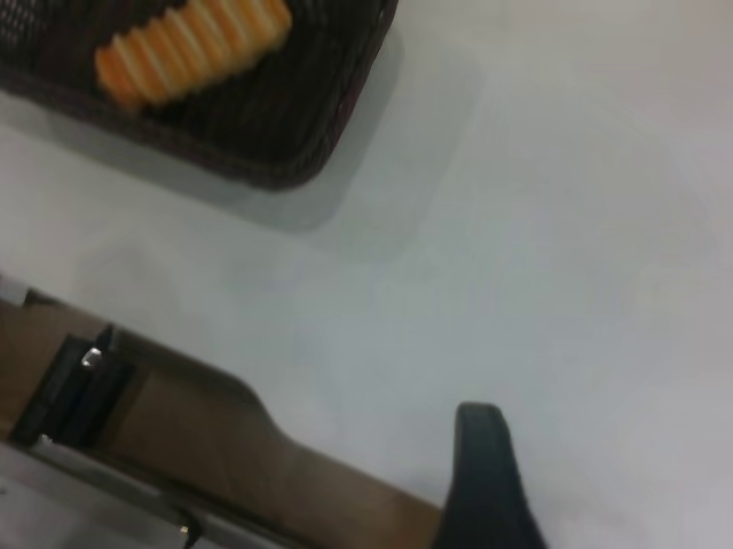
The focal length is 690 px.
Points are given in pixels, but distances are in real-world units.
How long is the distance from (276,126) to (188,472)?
98.2cm

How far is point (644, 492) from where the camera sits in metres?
0.48

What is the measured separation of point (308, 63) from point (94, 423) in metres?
1.02

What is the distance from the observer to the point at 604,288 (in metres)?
0.51

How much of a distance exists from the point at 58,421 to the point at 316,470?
489 millimetres

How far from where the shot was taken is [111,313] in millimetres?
511

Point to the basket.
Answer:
(299, 137)

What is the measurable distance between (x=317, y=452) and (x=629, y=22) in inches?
16.44

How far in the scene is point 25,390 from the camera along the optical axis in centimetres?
137.9

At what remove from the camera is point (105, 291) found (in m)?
0.52

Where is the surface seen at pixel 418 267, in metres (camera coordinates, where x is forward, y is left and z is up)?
(0.518, -0.043, 0.010)

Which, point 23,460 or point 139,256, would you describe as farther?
point 23,460

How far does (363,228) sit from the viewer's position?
0.53m

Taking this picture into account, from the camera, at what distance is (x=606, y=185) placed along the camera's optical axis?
0.53 metres

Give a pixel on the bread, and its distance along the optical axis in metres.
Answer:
(188,47), 0.502 metres

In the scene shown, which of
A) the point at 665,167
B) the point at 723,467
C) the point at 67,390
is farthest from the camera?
the point at 67,390

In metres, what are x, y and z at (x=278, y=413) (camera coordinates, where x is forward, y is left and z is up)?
(0.493, 0.058, -0.094)

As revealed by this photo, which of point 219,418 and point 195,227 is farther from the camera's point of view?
point 219,418

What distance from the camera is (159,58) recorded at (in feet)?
1.63
